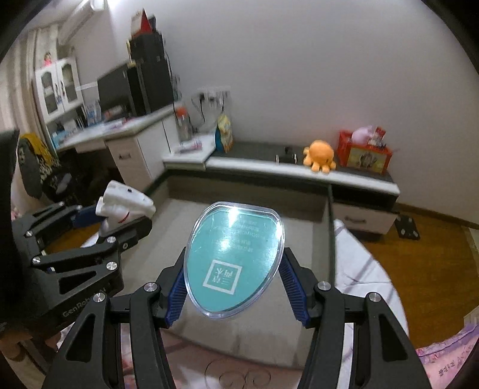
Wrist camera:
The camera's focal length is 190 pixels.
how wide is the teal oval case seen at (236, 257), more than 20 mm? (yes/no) yes
